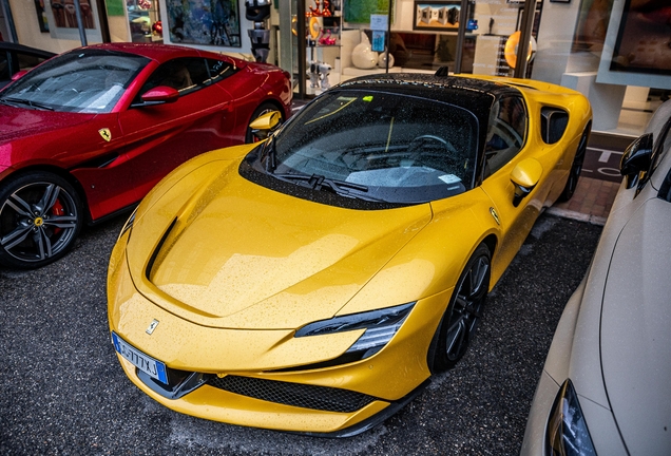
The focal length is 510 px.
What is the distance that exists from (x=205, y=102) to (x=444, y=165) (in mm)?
2559

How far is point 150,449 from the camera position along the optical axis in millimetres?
2008

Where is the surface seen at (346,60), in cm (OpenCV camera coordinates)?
(18, -267, 813)

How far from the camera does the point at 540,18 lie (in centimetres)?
638

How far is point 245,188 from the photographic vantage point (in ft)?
8.27

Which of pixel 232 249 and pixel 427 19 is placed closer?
pixel 232 249

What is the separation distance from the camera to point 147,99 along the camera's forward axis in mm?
3785

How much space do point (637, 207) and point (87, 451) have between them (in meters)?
2.53

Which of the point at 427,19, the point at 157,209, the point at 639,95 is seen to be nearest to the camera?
the point at 157,209

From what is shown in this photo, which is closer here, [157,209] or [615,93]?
[157,209]

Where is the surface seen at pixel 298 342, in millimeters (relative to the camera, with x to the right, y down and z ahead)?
(-128, 391, 1738)

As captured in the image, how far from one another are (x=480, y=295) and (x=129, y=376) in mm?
1618

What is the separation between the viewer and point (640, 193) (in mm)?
2406

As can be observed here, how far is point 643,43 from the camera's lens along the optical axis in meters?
5.78

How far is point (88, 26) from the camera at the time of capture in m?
10.2

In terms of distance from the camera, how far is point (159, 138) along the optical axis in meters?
3.89

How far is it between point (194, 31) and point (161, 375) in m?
8.68

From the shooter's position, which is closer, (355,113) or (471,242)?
(471,242)

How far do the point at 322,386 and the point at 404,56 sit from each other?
7058mm

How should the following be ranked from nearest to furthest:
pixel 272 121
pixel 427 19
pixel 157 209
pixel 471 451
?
pixel 471 451
pixel 157 209
pixel 272 121
pixel 427 19

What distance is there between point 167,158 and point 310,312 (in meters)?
2.67

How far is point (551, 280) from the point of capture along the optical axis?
3256 millimetres

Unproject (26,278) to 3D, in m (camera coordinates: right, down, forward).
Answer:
(-1.97, 0.32, 3.24)
